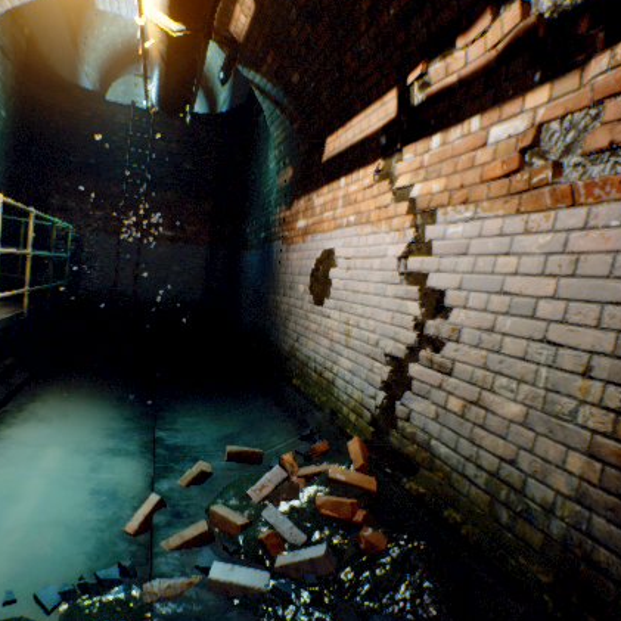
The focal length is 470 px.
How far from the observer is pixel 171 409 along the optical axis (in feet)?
17.7

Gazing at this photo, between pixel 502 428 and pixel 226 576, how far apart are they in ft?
5.11

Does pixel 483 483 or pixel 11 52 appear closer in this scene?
pixel 483 483

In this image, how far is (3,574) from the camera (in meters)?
2.30

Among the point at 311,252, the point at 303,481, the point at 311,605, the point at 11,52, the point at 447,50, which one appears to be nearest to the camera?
the point at 311,605

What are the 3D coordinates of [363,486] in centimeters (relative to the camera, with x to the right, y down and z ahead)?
(33, 114, 301)

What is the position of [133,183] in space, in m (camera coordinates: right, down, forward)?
(-3.92, -2.75, 10.25)

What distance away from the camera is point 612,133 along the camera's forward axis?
6.31 feet

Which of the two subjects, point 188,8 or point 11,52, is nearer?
point 188,8

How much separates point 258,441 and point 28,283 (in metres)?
3.62

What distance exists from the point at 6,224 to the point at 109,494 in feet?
24.7

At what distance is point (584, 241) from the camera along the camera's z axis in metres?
2.02

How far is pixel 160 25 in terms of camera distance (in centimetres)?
361

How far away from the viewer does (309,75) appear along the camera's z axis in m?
4.92

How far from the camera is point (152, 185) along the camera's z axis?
10376 mm

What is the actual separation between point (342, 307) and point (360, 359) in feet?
2.09

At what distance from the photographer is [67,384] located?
6.07 metres

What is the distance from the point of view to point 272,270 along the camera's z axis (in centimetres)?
694

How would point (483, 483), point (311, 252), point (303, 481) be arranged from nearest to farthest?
point (483, 483), point (303, 481), point (311, 252)

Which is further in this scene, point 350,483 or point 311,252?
point 311,252

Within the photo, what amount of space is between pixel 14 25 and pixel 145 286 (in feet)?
17.2

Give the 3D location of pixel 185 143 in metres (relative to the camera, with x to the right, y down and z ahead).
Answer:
(-2.82, -3.63, 10.52)

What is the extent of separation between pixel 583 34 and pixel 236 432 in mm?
3888
